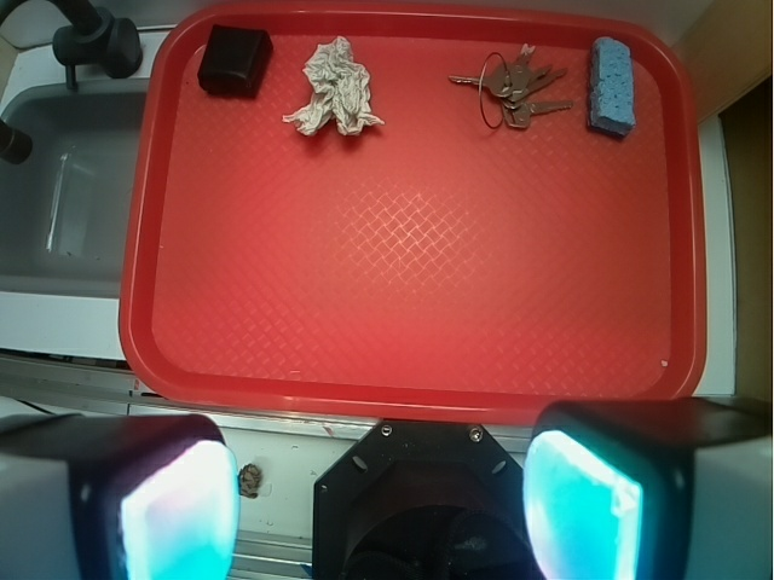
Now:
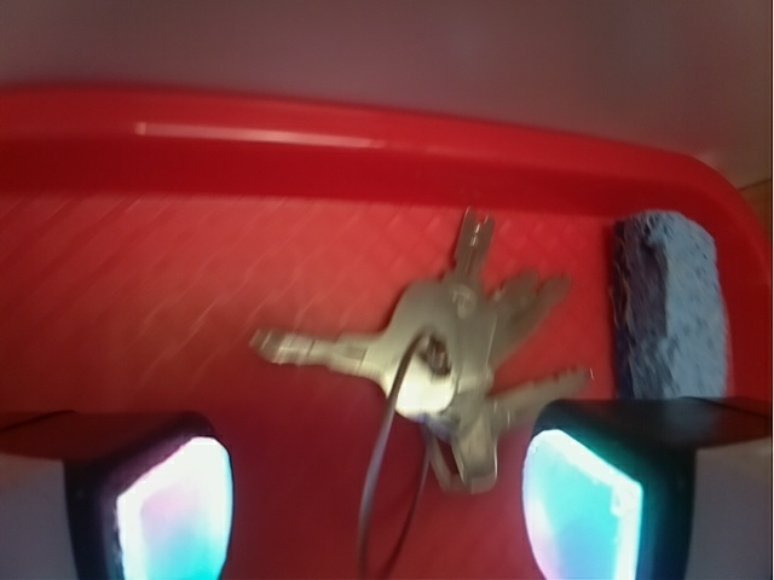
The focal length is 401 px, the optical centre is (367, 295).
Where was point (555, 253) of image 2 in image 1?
[560, 61]
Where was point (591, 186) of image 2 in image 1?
[574, 32]
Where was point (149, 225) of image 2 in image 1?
[405, 45]
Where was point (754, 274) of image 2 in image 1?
[669, 71]
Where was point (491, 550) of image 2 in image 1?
[519, 161]
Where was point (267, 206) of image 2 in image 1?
[443, 40]
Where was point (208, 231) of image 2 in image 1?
[423, 47]
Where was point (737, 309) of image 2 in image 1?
[664, 90]
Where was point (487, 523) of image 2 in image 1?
[518, 151]
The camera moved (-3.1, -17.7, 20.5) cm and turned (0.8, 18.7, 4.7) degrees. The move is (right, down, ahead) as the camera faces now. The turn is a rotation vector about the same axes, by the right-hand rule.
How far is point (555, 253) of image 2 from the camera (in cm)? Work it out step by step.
Match in image 1: (560, 61)
Lens distortion: too large to triangulate
Estimated depth: about 13.4 cm
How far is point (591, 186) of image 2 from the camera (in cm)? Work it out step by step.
Match in image 1: (574, 32)
Lens distortion: too large to triangulate
Estimated depth: about 12.8 cm
